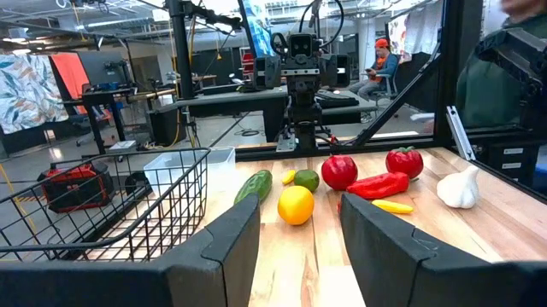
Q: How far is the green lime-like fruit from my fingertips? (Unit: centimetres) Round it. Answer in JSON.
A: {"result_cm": 44}
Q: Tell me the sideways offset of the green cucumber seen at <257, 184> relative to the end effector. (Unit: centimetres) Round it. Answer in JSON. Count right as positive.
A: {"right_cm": -5}
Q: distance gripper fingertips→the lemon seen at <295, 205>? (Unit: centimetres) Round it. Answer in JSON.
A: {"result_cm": 32}
